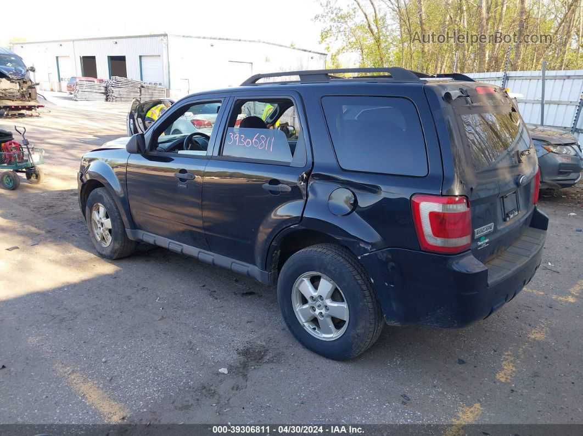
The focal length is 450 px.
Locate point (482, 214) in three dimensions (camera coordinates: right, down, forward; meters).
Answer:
(1.22, -0.02, 2.87)

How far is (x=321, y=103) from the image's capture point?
326 cm

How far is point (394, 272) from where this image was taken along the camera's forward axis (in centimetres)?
285

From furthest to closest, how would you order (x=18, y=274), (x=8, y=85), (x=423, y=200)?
1. (x=8, y=85)
2. (x=18, y=274)
3. (x=423, y=200)

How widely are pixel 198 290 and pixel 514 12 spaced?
20520mm

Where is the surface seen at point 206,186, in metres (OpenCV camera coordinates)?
(-0.73, -0.27, 3.89)

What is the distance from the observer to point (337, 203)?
3055 millimetres

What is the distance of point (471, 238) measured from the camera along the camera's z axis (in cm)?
277

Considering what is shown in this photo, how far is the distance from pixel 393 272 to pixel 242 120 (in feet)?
6.24

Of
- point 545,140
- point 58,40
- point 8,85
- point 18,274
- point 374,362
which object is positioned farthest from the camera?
point 58,40

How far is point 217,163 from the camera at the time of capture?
3.86 m

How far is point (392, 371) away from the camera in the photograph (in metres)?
3.18

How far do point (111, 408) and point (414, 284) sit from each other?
2.03 metres

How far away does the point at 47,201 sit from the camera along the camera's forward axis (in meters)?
7.58

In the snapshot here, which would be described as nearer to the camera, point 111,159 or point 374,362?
point 374,362

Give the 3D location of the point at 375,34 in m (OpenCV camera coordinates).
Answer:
(3.81, -8.35, 20.45)

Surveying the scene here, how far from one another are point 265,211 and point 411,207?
1195 millimetres

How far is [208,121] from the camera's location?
4.76 metres

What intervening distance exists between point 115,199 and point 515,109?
3.97 m

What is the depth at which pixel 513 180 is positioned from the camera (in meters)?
3.23

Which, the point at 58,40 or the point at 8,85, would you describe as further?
the point at 58,40

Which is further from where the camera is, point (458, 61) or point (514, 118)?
point (458, 61)

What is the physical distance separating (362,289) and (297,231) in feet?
2.16
